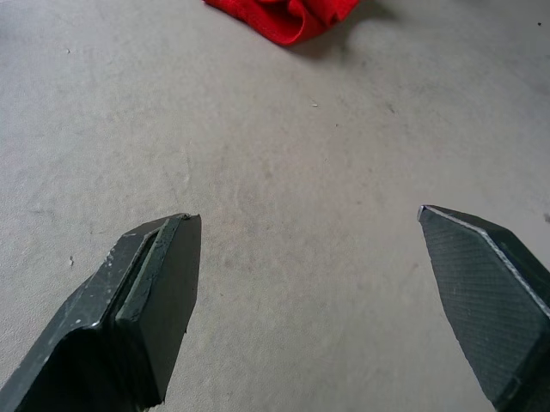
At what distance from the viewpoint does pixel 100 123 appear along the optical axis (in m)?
0.140

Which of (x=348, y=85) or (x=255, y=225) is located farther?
(x=348, y=85)

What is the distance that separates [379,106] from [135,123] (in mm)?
149

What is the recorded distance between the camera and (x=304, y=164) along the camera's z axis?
0.170 metres

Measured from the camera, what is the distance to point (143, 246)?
0.234ft

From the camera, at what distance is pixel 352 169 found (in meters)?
0.180

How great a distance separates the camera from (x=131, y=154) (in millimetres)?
139

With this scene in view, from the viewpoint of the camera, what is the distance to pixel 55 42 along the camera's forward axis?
0.491 ft

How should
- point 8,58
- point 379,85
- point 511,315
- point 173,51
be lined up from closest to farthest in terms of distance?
point 511,315, point 8,58, point 173,51, point 379,85

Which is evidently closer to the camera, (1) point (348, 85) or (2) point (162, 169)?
(2) point (162, 169)

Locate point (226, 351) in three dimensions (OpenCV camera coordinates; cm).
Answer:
(-1.7, 5.0, 11.4)

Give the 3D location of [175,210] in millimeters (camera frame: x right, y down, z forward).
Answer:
(-40, 2, 134)

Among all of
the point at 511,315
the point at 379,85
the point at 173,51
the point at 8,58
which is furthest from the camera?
the point at 379,85

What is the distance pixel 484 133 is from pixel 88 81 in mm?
261

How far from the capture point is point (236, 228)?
0.456 ft

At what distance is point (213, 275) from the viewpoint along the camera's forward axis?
12.6 centimetres

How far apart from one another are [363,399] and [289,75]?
0.170m

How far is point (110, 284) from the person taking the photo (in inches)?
2.45

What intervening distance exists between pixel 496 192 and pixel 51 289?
9.66 inches

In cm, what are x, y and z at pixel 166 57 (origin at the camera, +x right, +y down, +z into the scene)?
(-5.6, -7.6, 17.2)

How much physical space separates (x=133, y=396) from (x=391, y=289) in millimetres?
118

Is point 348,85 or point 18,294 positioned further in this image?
point 348,85

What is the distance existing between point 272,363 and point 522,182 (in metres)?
0.222
